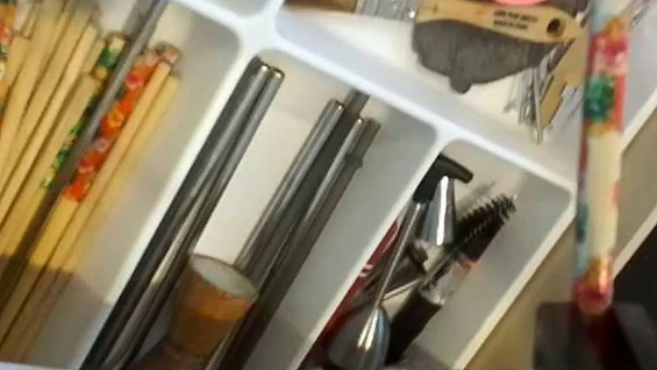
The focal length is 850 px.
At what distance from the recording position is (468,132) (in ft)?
1.42

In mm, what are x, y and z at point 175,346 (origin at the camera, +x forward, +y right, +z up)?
(450, -79, -84)

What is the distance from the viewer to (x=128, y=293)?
0.44m

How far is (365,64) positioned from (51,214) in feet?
0.52

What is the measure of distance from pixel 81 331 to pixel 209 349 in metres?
0.07

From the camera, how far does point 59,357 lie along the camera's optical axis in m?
0.42

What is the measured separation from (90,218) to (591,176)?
0.974ft

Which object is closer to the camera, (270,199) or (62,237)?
(62,237)

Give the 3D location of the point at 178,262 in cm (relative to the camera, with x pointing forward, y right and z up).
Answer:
(44.8, -7.6, -4.0)

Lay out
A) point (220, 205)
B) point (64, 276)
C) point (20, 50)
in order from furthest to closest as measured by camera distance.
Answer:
point (220, 205), point (64, 276), point (20, 50)

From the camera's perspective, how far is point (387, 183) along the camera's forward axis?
44.8 cm

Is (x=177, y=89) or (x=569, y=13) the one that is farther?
(x=569, y=13)

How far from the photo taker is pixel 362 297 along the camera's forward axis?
1.645 feet

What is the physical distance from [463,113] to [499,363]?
0.549ft

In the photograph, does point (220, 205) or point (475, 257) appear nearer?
point (220, 205)

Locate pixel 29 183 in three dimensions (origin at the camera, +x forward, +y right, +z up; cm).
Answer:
(38.9, -12.7, 0.0)

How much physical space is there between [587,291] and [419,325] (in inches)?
15.31

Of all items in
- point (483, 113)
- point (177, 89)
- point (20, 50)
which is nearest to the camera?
point (20, 50)

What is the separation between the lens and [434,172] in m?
0.48

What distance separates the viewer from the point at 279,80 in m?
0.42

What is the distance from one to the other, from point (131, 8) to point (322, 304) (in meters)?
0.18

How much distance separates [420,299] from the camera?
21.02 inches

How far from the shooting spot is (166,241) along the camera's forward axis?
0.44 meters
